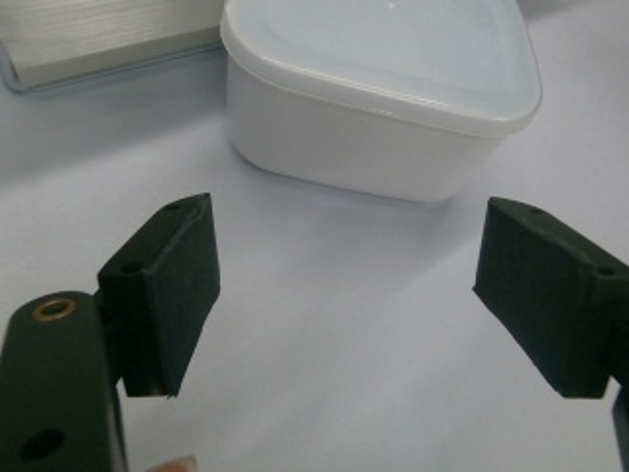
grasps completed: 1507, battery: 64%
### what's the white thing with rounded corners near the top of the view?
it's a white plastic container with a lid on it.

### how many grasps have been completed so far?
1507 grasps have been completed.

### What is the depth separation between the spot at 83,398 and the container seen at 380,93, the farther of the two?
Around 3.5 inches.

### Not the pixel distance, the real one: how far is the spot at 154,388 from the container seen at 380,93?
Around 4.4 inches.

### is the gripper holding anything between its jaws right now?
no, there's nothing between the jaws.

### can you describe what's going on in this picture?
two dark gripper jaws are open over a plain white surface, with a white lidded container just beyond them. part of a pale, silvery flat-sided object shows in the top left corner, and a bit of what looks like a fingertip pokes in at the bottom edge.

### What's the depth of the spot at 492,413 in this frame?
Around 6.1 inches.

